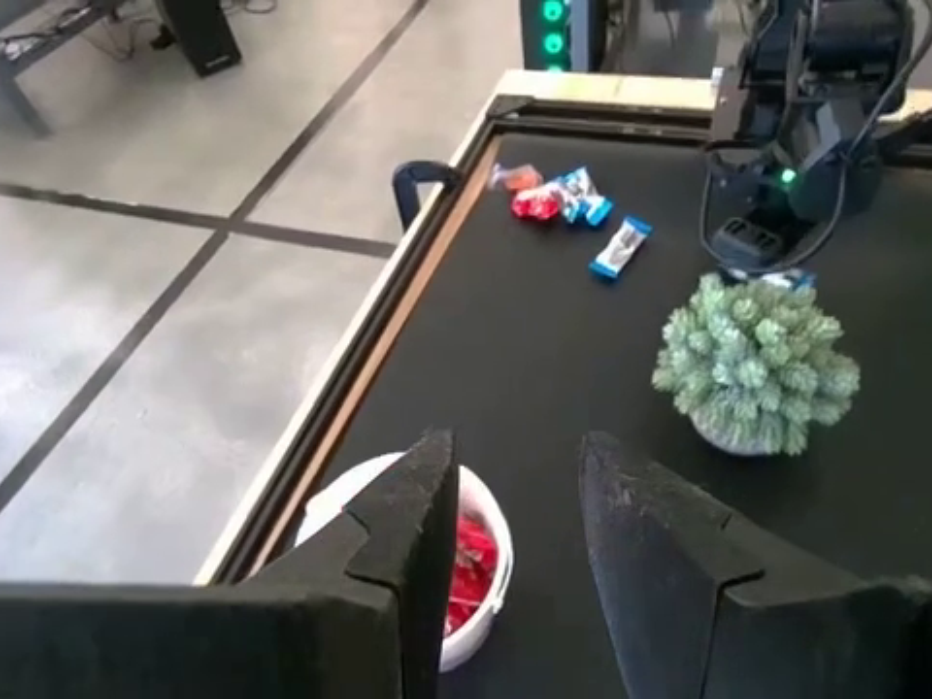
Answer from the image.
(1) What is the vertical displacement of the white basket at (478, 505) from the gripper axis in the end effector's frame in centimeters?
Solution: Down 20.2 centimeters
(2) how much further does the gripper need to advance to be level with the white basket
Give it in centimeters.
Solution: 29.3 centimeters
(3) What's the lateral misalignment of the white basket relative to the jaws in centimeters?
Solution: Left 0.4 centimeters
